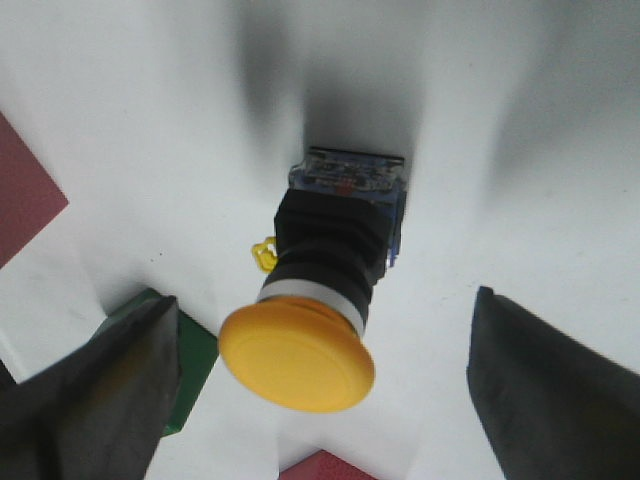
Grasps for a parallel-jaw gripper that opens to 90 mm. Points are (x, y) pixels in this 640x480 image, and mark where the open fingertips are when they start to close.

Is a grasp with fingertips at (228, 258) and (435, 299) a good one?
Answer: Yes

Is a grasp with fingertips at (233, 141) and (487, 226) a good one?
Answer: No

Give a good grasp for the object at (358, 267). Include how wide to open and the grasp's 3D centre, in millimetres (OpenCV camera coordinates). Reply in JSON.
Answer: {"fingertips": [[221, 238], [430, 314]], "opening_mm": 59, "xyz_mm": [1, 16, 131]}

